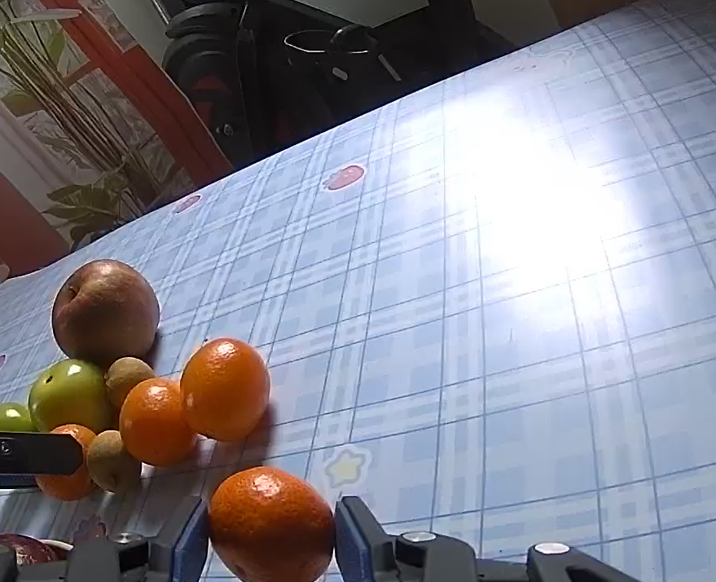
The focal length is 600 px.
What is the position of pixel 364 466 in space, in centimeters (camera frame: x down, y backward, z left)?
(6.0, -20.5, -0.3)

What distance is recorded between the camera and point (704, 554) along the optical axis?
12.6 centimetres

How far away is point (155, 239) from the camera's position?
476 millimetres

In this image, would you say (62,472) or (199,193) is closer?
(62,472)

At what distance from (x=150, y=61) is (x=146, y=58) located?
11mm

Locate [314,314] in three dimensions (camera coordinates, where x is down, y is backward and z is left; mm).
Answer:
(11, -286, 21)

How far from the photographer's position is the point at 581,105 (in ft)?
0.99

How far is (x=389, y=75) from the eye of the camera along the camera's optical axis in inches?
37.64

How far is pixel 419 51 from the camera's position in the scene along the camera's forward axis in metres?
0.95

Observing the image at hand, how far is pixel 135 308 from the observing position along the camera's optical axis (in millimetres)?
320

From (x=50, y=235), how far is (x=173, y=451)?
0.92 meters

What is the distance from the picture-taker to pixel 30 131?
0.96 metres

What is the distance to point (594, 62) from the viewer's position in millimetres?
328

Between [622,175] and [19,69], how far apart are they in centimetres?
106.1

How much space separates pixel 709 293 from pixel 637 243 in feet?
0.13

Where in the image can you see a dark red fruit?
(22,545)

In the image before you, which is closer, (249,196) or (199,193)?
(249,196)
